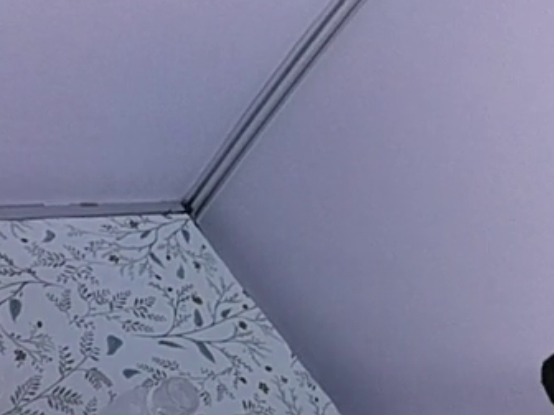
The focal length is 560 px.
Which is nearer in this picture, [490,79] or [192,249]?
[490,79]

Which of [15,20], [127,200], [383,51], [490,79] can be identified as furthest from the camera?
[127,200]

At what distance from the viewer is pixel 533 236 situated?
0.670 meters

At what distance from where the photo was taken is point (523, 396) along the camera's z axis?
671 millimetres

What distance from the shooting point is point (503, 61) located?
2.259 feet

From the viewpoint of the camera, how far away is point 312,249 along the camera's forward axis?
85.1 cm

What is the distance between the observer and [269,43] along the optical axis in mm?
788

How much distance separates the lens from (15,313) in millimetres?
543

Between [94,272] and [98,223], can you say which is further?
[98,223]

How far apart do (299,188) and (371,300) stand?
0.671ft

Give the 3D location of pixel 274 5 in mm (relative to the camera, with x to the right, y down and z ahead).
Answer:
(-4, -273, 729)

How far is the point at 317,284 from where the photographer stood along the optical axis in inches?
33.34

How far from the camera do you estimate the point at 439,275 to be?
29.19 inches

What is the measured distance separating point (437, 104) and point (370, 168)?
5.31 inches

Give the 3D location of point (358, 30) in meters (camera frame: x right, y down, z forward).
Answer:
(0.120, -0.265, 0.807)

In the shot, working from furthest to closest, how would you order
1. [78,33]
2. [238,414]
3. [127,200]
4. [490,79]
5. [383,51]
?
[127,200] > [383,51] > [490,79] > [238,414] > [78,33]

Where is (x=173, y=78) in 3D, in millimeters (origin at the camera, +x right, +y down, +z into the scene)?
(-135, -170, 716)

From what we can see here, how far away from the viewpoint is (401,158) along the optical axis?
771 millimetres

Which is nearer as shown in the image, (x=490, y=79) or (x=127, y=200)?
(x=490, y=79)

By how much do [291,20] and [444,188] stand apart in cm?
32.1

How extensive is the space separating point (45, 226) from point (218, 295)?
26.3cm

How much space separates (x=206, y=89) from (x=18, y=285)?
373 mm

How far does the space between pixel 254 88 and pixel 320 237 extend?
0.249m
